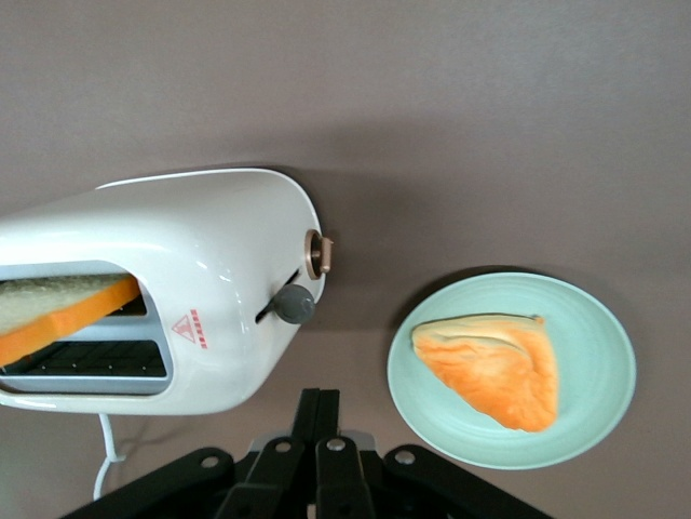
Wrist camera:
Q: Considering only the image's vertical axis, to reach the green plate at 594,350, which way does the toaster need to move?
A: down
Q: Horizontally in the photo, is the path from the toaster to the green plate at 594,350 to the right or to the left?
A: right
Q: So the gripper opens to 10cm. Is the green plate at 594,350 too wide for it?
A: yes
Q: From where the camera sits, is the green plate at 594,350 farther or closer than the toaster?
A: farther
